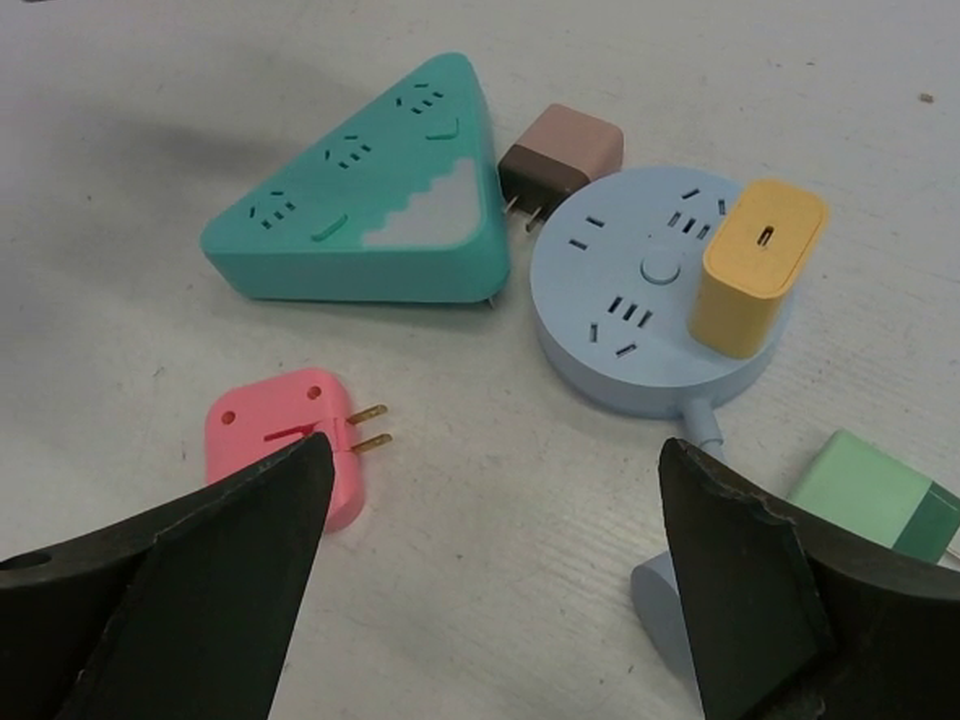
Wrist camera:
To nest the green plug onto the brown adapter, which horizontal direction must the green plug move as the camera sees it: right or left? Left.
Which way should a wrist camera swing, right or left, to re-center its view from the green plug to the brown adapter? Left.
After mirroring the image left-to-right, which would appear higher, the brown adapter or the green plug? The brown adapter.
